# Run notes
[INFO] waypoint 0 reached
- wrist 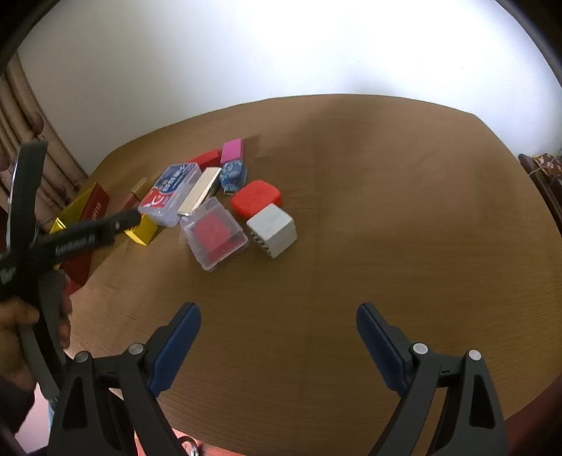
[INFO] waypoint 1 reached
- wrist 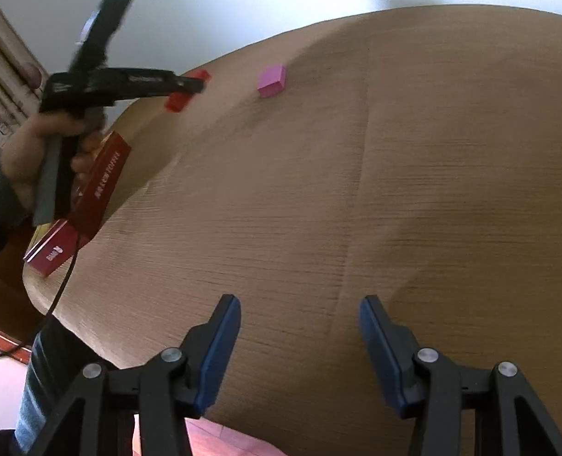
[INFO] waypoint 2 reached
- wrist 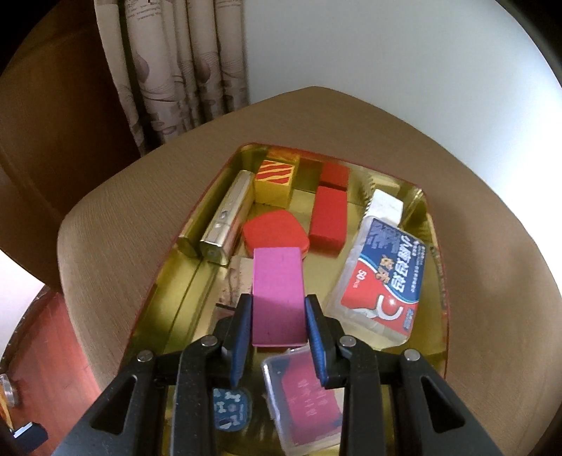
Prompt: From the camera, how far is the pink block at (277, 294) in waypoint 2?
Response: The pink block at (277, 294) in waypoint 2 sits 112 mm from the camera.

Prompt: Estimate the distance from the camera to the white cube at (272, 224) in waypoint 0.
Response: From the lens, the white cube at (272, 224) in waypoint 0 is about 195 mm away.

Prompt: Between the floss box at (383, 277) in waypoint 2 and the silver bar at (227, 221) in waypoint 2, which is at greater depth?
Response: Comparing the silver bar at (227, 221) in waypoint 2 and the floss box at (383, 277) in waypoint 2, the more distant object is the silver bar.

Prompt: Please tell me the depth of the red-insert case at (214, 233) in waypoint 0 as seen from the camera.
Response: Along the camera's viewing axis, the red-insert case at (214, 233) in waypoint 0 is 223 mm out.

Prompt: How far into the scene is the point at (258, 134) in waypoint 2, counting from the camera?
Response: The estimated depth of the point at (258, 134) in waypoint 2 from the camera is 298 mm.

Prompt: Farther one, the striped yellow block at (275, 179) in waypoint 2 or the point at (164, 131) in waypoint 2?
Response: Between the point at (164, 131) in waypoint 2 and the striped yellow block at (275, 179) in waypoint 2, the one that lies farther from the camera is the point at (164, 131) in waypoint 2.

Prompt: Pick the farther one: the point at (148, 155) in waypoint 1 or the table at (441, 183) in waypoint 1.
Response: Looking at the point at (148, 155) in waypoint 1 and the table at (441, 183) in waypoint 1, the one further back is the point at (148, 155) in waypoint 1.

